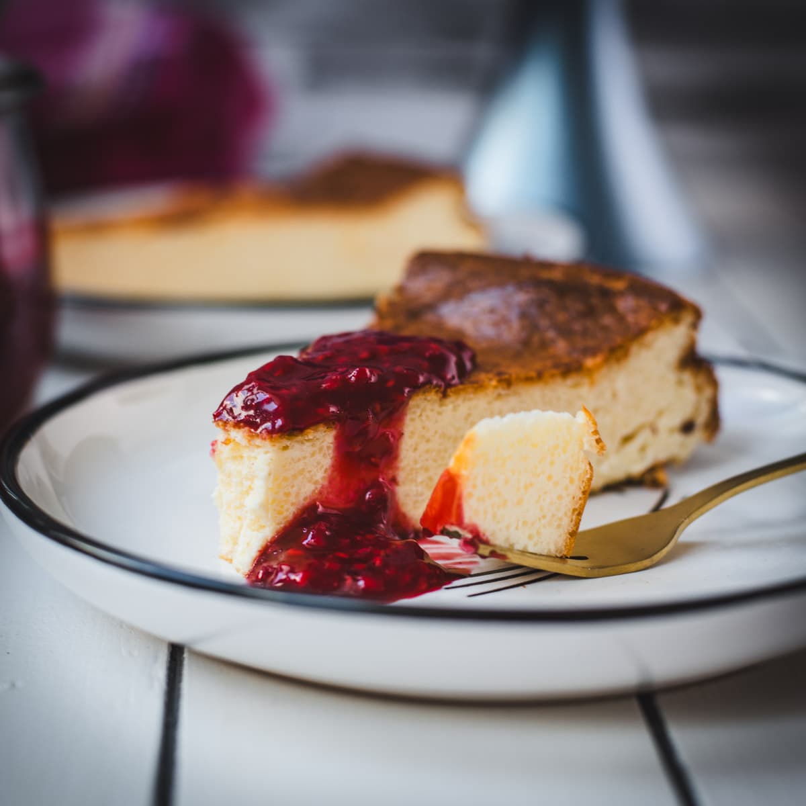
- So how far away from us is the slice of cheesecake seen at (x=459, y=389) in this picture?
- Roughly 304 mm.
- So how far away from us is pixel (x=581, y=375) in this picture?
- Roughly 317 mm.
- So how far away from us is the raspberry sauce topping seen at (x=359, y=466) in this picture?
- Roughly 296 mm.
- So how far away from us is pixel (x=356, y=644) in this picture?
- Roughly 235 mm.
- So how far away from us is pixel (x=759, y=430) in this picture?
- Roughly 339 mm.
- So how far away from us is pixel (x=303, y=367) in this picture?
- Roughly 292 mm.
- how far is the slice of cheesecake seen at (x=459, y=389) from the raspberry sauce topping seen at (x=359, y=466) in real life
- approx 25 mm
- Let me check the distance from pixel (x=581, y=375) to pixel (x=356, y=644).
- Around 100 mm, point to point.
